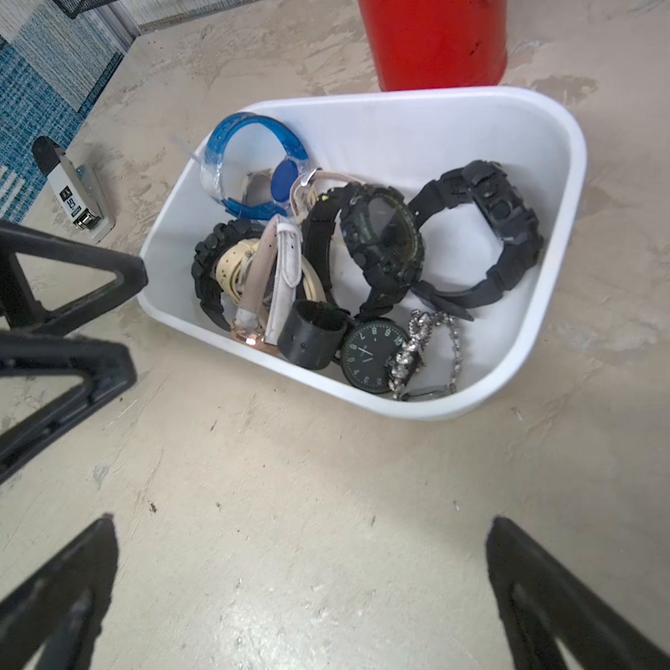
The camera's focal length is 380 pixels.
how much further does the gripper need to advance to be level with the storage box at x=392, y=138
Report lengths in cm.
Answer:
20.6
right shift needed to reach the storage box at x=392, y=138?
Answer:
yes
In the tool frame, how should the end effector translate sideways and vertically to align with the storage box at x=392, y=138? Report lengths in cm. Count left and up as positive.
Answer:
[-5.6, 8.4]
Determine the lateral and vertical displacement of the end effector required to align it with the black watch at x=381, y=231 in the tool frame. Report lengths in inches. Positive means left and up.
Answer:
[-1.6, 1.7]
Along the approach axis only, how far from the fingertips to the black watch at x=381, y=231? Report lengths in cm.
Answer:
13.5
